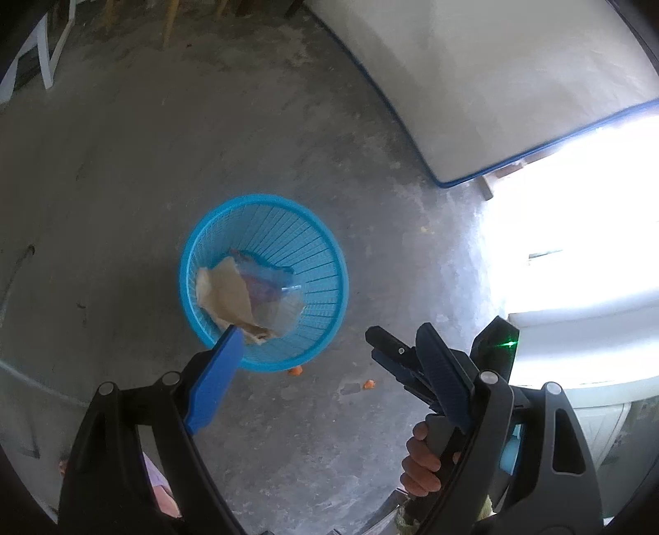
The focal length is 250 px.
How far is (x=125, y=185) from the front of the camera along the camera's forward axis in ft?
1.349

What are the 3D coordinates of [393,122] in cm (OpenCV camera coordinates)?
(28.3, -64.8, 100.9)

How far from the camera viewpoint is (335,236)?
70.1cm

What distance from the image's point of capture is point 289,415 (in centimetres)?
52.9

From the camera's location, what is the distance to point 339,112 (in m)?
0.823

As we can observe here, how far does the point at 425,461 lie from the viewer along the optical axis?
6.68 inches

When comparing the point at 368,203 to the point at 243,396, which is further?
the point at 368,203

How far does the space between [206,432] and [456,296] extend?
103.0cm

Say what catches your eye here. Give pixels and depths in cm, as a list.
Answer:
- blue plastic basket [330, 264]: 45.0 cm
- tan paper [229, 294]: 41.1 cm

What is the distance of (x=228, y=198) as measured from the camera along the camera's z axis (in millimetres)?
550

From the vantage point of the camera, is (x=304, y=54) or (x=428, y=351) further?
(x=304, y=54)

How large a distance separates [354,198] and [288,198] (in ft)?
0.731

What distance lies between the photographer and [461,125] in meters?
0.855

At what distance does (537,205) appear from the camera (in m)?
1.588

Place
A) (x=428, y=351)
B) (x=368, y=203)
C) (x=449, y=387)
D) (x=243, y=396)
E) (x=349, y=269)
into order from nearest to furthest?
(x=449, y=387) < (x=428, y=351) < (x=243, y=396) < (x=349, y=269) < (x=368, y=203)

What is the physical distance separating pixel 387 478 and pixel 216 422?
642 mm

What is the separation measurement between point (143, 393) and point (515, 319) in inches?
72.49

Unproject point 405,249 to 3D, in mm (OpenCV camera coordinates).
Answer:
(255, -51, 856)
